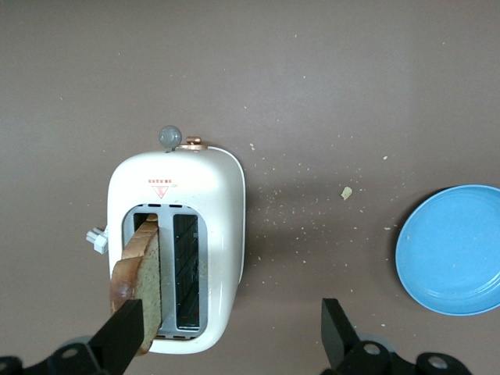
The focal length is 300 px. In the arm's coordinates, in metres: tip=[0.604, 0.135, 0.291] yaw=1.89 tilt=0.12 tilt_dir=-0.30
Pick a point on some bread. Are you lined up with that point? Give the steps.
Bread: at (136, 273)
Where the gripper would land: (259, 195)
Error right in the image ~ -0.094 m
Error up in the image ~ -0.022 m
Image right, in the arm's axes = (cos(yaw), sin(yaw)) = (cos(1.89), sin(1.89)) = (-0.314, 0.949)
Image up, in the arm's axes = (-sin(yaw), cos(yaw)) = (-0.949, -0.314)
Move = error right * image right + error up * image up = -0.094 * (-0.314, 0.949) + (-0.022) * (-0.949, -0.314) = (0.050, -0.082) m
Goal = tip + move = (0.604, 0.135) + (0.050, -0.082) = (0.654, 0.053) m
Distance to move = sqrt(0.050**2 + (-0.082)**2) = 0.096 m
Lined up (within 0.02 m)? 0.096 >= 0.02, so no
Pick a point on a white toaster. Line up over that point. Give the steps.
White toaster: at (190, 183)
Where the gripper would land: (259, 195)
Error right in the image ~ -0.060 m
Error up in the image ~ 0.044 m
Image right, in the arm's axes = (cos(yaw), sin(yaw)) = (cos(1.89), sin(1.89)) = (-0.314, 0.949)
Image up, in the arm's axes = (-sin(yaw), cos(yaw)) = (-0.949, -0.314)
Move = error right * image right + error up * image up = -0.060 * (-0.314, 0.949) + 0.044 * (-0.949, -0.314) = (-0.023, -0.071) m
Goal = tip + move = (0.604, 0.135) + (-0.023, -0.071) = (0.581, 0.064) m
Distance to move = sqrt((-0.023)**2 + (-0.071)**2) = 0.075 m
Already lined up (within 0.02 m)? 0.075 >= 0.02, so no
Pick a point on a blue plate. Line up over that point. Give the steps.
Blue plate: at (448, 241)
Where the gripper would land: (259, 195)
Error right in the image ~ 0.284 m
Error up in the image ~ -0.072 m
Image right, in the arm's axes = (cos(yaw), sin(yaw)) = (cos(1.89), sin(1.89)) = (-0.314, 0.949)
Image up, in the arm's axes = (-sin(yaw), cos(yaw)) = (-0.949, -0.314)
Move = error right * image right + error up * image up = 0.284 * (-0.314, 0.949) + (-0.072) * (-0.949, -0.314) = (-0.021, 0.292) m
Goal = tip + move = (0.604, 0.135) + (-0.021, 0.292) = (0.583, 0.427) m
Distance to move = sqrt((-0.021)**2 + 0.292**2) = 0.293 m
Already lined up (within 0.02 m)? 0.293 >= 0.02, so no
